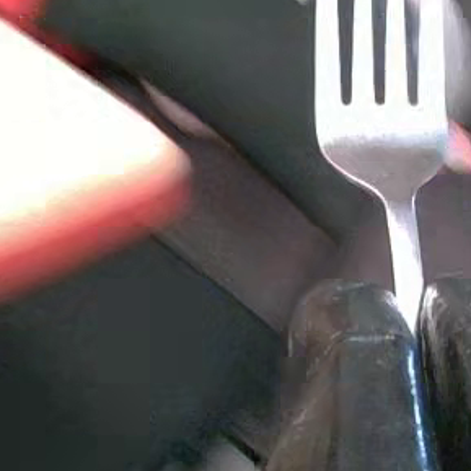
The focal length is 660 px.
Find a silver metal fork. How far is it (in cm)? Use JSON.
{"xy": [388, 145], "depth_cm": 12.1}
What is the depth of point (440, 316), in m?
0.079
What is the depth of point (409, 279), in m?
0.106
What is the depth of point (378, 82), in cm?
12.4
